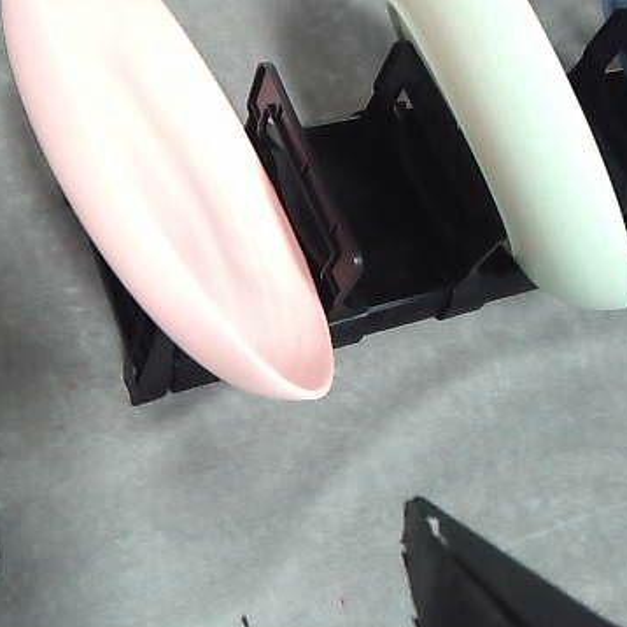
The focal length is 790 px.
Would a 10 centimetres advance of the TCP along its approach vector fall short of the pink plate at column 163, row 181?

Yes.

Find: distance between gripper tips and the black rack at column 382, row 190. Spell it out.

Thirty-two centimetres.

On which side, left or right, of the fingers is the pink plate?

Left.

